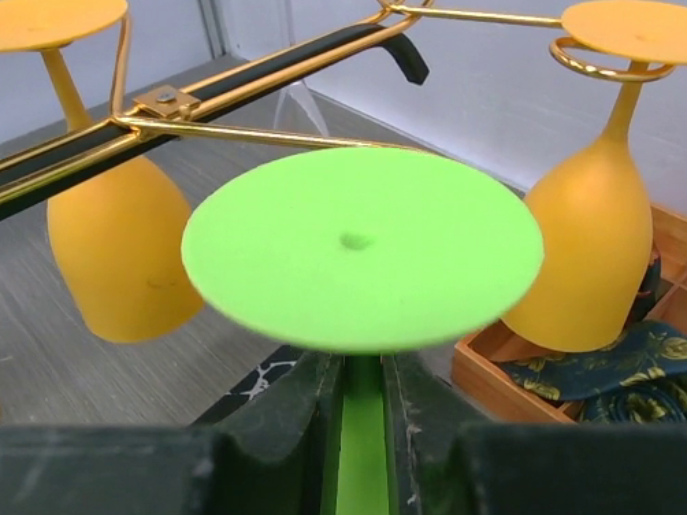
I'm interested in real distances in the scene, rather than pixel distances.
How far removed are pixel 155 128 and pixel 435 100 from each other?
0.529 metres

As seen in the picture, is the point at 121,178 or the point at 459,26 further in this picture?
the point at 459,26

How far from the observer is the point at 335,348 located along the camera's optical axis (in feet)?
0.302

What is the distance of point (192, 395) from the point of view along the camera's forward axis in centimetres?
43.4

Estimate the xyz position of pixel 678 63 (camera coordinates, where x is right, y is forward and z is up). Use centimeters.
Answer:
(12.5, 19.4, 7.2)

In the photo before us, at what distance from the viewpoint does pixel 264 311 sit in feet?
0.317

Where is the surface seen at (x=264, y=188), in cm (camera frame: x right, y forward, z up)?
(-1.8, 12.6, 1.6)

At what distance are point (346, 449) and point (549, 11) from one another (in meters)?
0.504

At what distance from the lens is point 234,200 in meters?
0.122

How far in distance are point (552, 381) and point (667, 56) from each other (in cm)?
23.1

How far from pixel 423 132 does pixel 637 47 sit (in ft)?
1.652

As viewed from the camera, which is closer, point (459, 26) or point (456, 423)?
point (456, 423)

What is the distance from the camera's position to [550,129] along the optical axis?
558 millimetres

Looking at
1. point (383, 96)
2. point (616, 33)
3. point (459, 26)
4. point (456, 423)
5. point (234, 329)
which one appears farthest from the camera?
point (383, 96)

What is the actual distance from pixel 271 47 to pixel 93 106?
0.292 metres

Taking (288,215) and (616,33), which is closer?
(288,215)

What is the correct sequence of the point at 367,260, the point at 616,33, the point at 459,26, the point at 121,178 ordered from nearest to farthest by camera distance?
the point at 367,260 → the point at 616,33 → the point at 121,178 → the point at 459,26

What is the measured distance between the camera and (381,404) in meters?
0.120

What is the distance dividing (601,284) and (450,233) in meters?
0.191

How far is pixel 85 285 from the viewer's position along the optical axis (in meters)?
0.285

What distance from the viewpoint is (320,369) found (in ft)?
0.357

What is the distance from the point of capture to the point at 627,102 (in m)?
0.230

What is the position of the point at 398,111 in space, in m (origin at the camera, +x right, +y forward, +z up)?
(0.075, 0.720, 0.194)
